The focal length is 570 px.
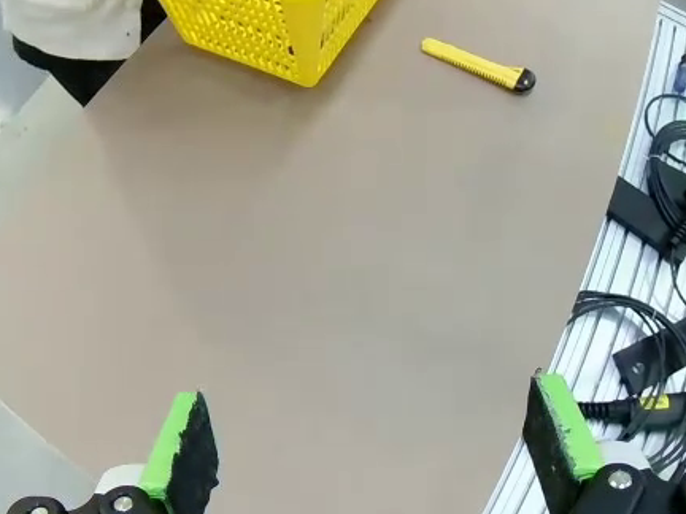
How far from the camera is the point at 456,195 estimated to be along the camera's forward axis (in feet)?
1.911

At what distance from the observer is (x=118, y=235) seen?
572 mm

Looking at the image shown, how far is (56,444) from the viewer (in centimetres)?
48.7

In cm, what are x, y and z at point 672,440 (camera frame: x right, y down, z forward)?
(39.6, 22.5, 59.0)

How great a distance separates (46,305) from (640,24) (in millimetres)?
832

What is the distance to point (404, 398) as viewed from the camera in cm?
50.5

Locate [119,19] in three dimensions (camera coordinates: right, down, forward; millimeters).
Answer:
(-299, -313, 679)

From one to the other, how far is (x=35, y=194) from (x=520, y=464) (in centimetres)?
64.0

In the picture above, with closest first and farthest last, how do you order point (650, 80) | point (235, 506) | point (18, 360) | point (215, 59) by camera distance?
point (235, 506) < point (18, 360) < point (215, 59) < point (650, 80)

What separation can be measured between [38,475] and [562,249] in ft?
4.603

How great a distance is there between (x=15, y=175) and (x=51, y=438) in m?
1.478

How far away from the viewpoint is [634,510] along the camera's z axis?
9.2cm

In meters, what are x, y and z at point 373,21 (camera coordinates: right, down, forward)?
(0.038, -0.297, 0.680)

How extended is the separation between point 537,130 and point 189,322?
42.9 cm

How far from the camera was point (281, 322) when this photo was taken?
1.754 feet

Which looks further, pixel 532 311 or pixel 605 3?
pixel 605 3

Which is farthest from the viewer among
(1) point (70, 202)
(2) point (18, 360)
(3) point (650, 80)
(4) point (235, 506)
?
(3) point (650, 80)

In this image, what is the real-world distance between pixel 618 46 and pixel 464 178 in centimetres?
31.8

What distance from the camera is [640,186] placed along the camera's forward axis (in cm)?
74.6

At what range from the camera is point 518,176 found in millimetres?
591

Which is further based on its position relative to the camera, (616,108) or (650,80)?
(650,80)

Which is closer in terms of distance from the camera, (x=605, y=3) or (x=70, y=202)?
(x=70, y=202)

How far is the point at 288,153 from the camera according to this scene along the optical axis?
606 millimetres
